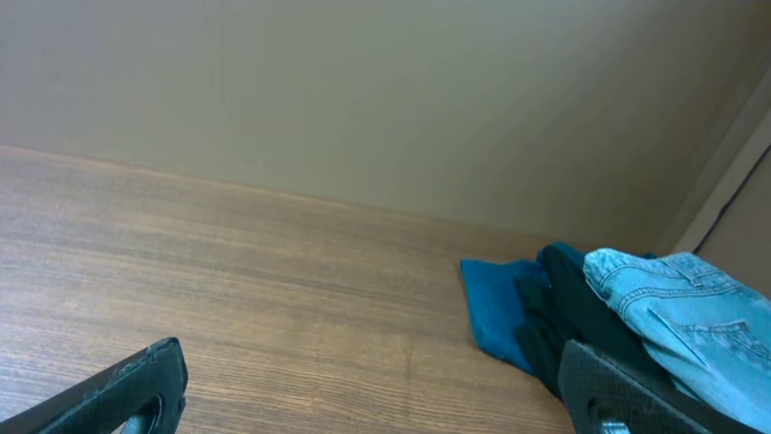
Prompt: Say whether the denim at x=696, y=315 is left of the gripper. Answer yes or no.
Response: no

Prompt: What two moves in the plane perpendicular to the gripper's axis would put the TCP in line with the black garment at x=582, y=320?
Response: right: 18.9 cm, down: 17.2 cm

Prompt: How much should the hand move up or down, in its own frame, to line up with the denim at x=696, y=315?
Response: down: 18.2 cm

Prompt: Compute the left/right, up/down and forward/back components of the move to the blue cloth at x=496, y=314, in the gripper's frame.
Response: right: 12.3 cm, down: 20.1 cm, forward: 27.0 cm

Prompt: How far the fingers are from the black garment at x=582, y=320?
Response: 34.0 cm

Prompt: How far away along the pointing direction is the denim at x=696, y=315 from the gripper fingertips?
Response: 24.4 cm

